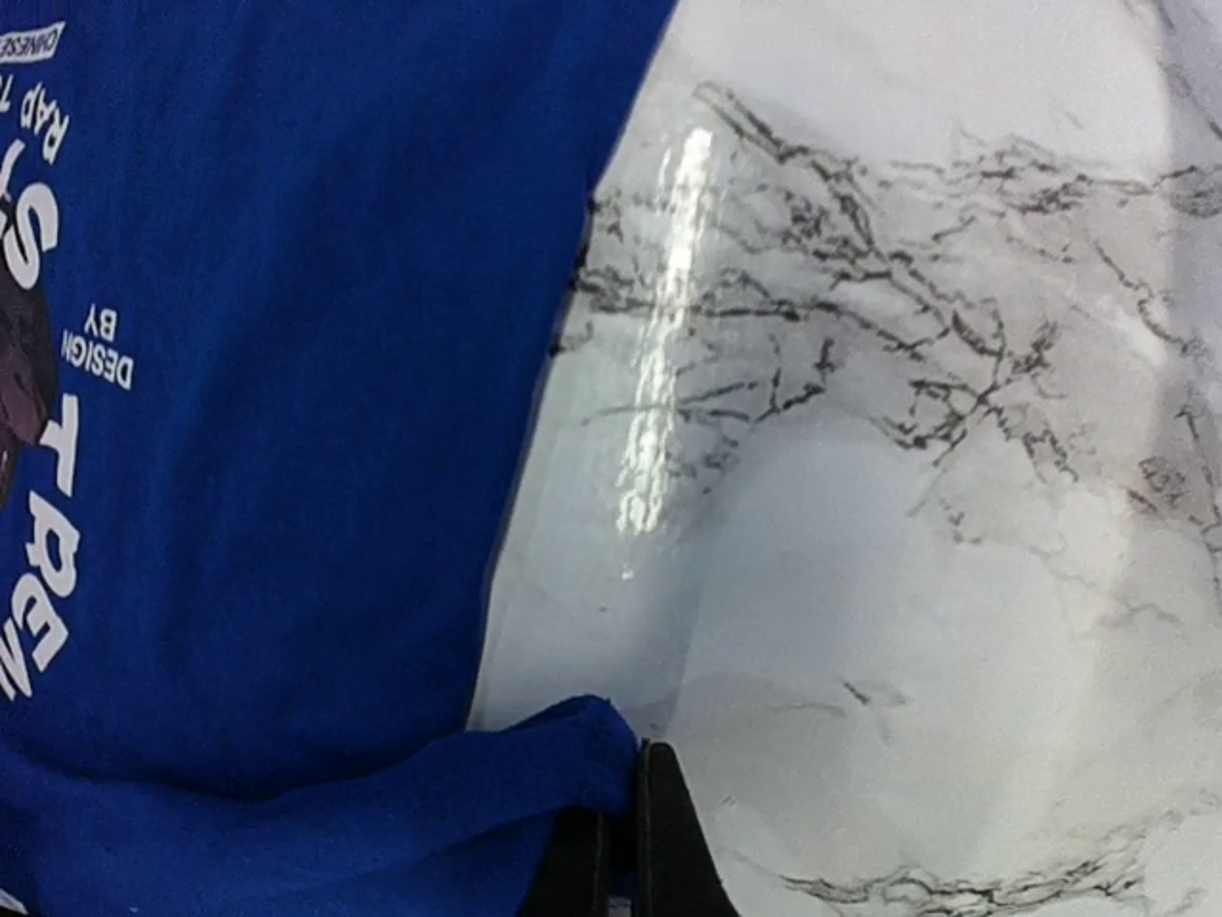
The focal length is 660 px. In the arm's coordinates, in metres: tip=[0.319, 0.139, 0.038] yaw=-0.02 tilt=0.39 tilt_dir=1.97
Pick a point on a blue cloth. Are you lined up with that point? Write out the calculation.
Blue cloth: at (291, 220)
Where the gripper would land: (622, 715)
Offset right in the image ≈ -0.066 m
Offset up in the image ≈ 0.097 m
Image right, in the arm's axes = (cos(yaw), sin(yaw)) = (cos(-0.02), sin(-0.02)) = (1.000, -0.020)
Image up, in the arm's axes = (-sin(yaw), cos(yaw)) = (0.020, 1.000)
Move = offset right * image right + offset up * image up = -0.066 * (1.000, -0.020) + 0.097 * (0.020, 1.000) = (-0.064, 0.098) m
Target = tip + move = (0.319, 0.139) + (-0.064, 0.098) = (0.255, 0.237) m
Distance to move = sqrt((-0.064)^2 + 0.098^2) = 0.117 m
Lined up (within 0.02 m)? 0.117 >= 0.02, so no
